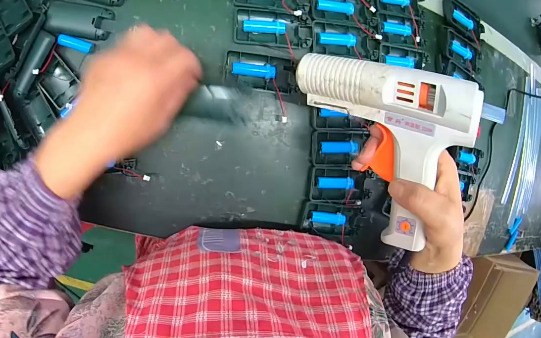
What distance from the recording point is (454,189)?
9.69 inches

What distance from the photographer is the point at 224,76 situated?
346 mm

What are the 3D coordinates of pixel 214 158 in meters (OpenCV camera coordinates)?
(-0.068, -0.013, 0.370)

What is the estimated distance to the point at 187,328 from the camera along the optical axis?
0.682ft

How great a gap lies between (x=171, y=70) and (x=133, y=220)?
0.227 m

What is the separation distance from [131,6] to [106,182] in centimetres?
22.9

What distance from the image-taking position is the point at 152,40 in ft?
0.724

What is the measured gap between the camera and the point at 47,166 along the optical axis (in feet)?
0.645

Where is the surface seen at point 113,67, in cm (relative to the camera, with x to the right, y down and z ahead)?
(-12.0, -8.0, 20.6)

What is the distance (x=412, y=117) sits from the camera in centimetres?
23.0

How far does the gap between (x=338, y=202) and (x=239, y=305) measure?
21.8 cm

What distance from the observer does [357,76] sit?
0.241 metres

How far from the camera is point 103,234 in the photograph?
3.346ft

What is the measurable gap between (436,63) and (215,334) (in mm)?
463

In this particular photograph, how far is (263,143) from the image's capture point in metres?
0.380

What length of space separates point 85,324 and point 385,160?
0.289 m

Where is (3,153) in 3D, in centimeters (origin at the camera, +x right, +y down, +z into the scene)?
(-33.9, -1.3, 28.1)

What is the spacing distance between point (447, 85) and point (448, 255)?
173 millimetres
